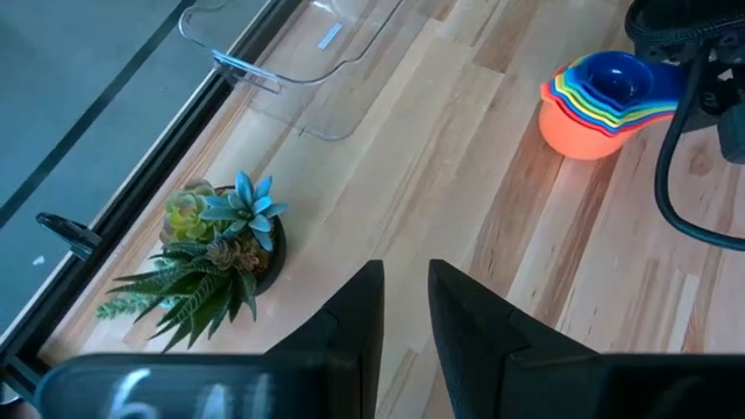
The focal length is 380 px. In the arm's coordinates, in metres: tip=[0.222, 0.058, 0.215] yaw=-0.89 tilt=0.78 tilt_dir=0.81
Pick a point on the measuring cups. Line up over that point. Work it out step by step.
Measuring cups: pixel (600, 99)
Where the gripper would land: (422, 345)
Gap right in the image ≈ 0.152 m
Gap up in the image ≈ 0.177 m
Image right, in the arm's axes = (cos(yaw), sin(yaw)) = (cos(-0.89), sin(-0.89)) = (0.629, -0.777)
Image up, in the arm's axes = (-sin(yaw), cos(yaw)) = (0.777, 0.629)
Move = gap right * image right + gap up * image up = 0.152 * (0.629, -0.777) + 0.177 * (0.777, 0.629) = (0.233, -0.007) m
Goal = tip + move = (0.222, 0.058) + (0.233, -0.007) = (0.455, 0.051) m
Length of the move = sqrt(0.233^2 + (-0.007)^2) = 0.233 m
Lined up to begin with (within 0.02 m)? 0.233 >= 0.02, so no
